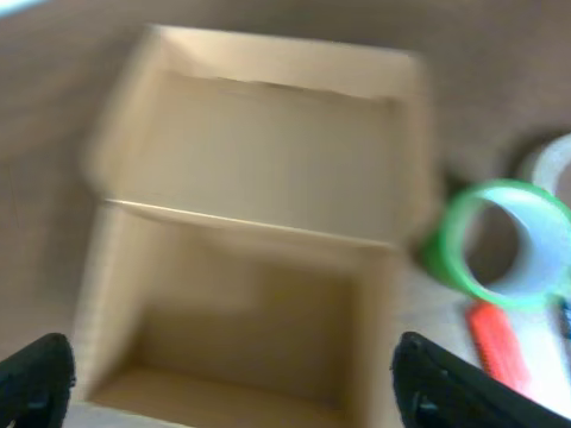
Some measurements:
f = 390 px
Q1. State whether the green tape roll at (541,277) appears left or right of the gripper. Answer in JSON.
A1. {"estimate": "right"}

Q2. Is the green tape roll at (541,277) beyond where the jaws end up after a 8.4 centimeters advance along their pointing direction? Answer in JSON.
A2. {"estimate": true}

